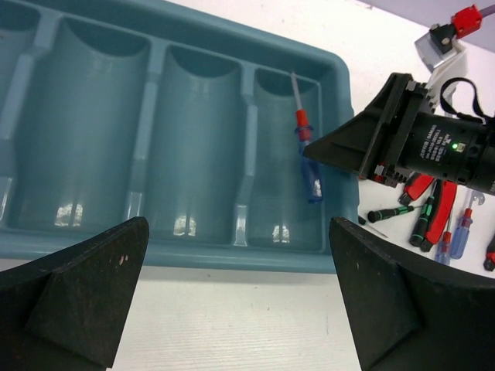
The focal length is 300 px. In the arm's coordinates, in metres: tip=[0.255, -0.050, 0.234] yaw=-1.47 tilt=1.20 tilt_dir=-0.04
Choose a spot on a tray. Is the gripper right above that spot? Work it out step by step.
Tray: at (231, 253)
Going straight down, the gripper lands at: (189, 250)
Offset right in the image ≈ 0.041 m
Offset up in the image ≈ -0.002 m
Image right, in the arm's axes = (cos(yaw), sin(yaw)) = (cos(-1.47), sin(-1.47)) = (0.101, -0.995)
Image up, in the arm's axes = (-sin(yaw), cos(yaw)) = (0.995, 0.101)
Move = offset right × image right + offset up × image up = 0.041 × (0.101, -0.995) + (-0.002) × (0.995, 0.101) = (0.002, -0.041) m
New position = tip + move = (0.255, -0.050) + (0.002, -0.041) = (0.257, -0.091) m
Length of the move = √(0.002² + (-0.041)²) = 0.041 m
Lined up (within 0.02 m)? 0.041 ≥ 0.02, so no
